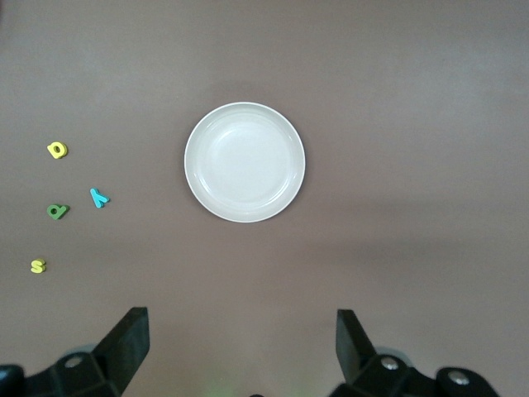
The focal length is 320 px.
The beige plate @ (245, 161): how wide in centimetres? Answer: 20
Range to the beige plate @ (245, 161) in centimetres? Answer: 55
